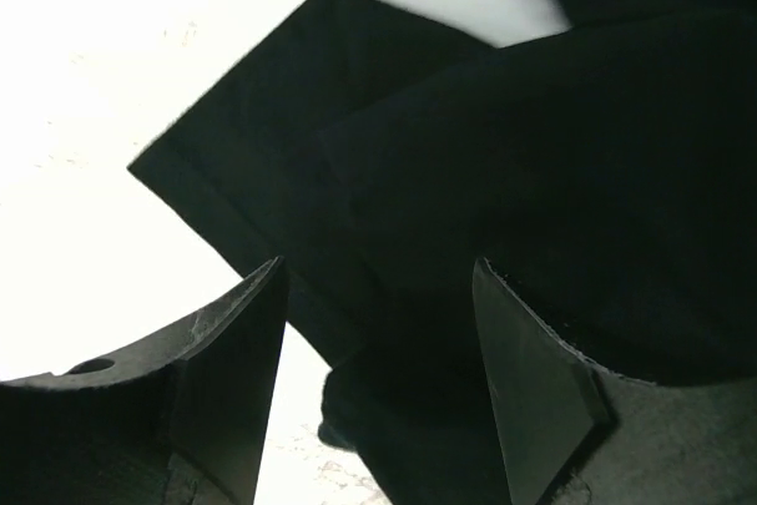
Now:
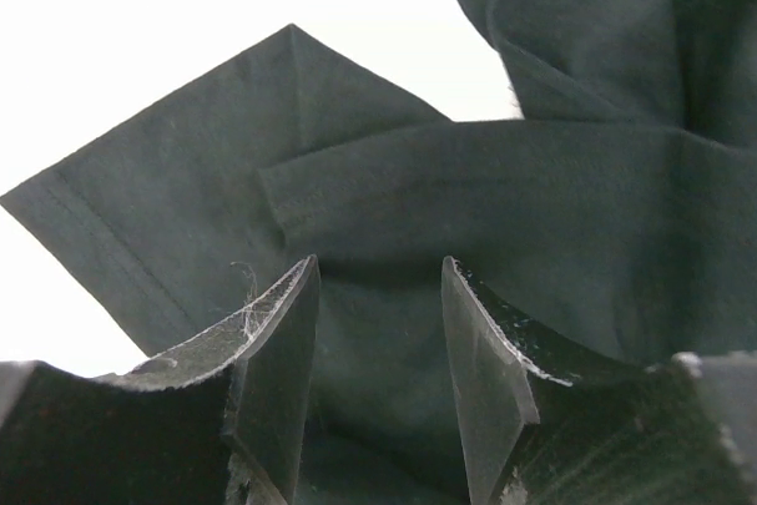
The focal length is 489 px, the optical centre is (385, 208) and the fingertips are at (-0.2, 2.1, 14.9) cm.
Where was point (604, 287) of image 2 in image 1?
[675, 192]
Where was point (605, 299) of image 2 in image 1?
[681, 206]
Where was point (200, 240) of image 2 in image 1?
[283, 186]
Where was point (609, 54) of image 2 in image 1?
out of view
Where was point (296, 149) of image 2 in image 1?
[352, 94]
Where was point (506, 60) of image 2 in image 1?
out of view
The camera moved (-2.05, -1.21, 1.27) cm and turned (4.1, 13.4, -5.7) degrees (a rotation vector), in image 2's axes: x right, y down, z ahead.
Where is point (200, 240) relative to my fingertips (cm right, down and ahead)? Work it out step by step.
In image 1: (283, 186)
Lens distortion: small
Corrected for the turn = (283, 186) rotated by (-4.1, -13.4, 5.7) degrees = (157, 204)
Parallax in x = 157 - 200 = -43 px
Pixels from centre = 157 - 385 = -228 px
Depth = (focal length · move right - pixels from centre · move ahead) / parallax = (489 · (-2.05) - (-228) · 1.27) / (-43) = (-1002.45 - (-289.56)) / (-43) = -712.89 / (-43) = 16.6 cm
Right of the camera = (x - centre x) · depth / focal length = (200 - 385) · 16.6 / 489 = -6.3 cm
Down from the camera = (y - centre y) · depth / focal length = (240 - 208) · 16.6 / 489 = 1.1 cm
From the fingertips = (right, down, depth) - fingertips = (-6.3, 1.1, 16.6) - (-0.2, 2.1, 14.9) = (-6.1, -1.0, 1.7) cm
Is that point where the fingertips would close? no
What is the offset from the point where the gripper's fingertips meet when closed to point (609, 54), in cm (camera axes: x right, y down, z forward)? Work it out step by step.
In image 1: out of view, so can't triangulate
Depth ≈ 13.9 cm
Right of the camera = (x - centre x) · depth / focal length = (609 - 385) · 13.9 / 489 = 6.4 cm
Down from the camera = (y - centre y) · depth / focal length = (54 - 208) · 13.9 / 489 = -4.4 cm
From the fingertips = (right, down, depth) - fingertips = (6.4, -4.4, 13.9) - (-0.2, 2.1, 14.9) = (6.6, -6.5, -1.0) cm
Is that point where the fingertips would close? no
